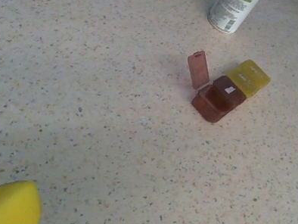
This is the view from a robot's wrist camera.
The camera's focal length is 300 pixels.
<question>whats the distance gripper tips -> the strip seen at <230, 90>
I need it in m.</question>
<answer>0.263 metres</answer>
